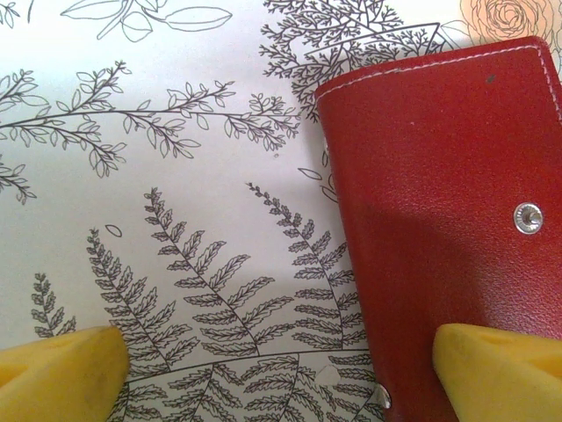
horizontal and vertical TCP correction for the small metal snap at (x=528, y=215) = 66 millimetres right, then 30 millimetres up
required lateral move for the red card holder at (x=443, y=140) = right
in-hand camera vertical offset from the gripper's centerline to the red card holder = 48 millimetres up
gripper advance to level with the red card holder = 25 millimetres
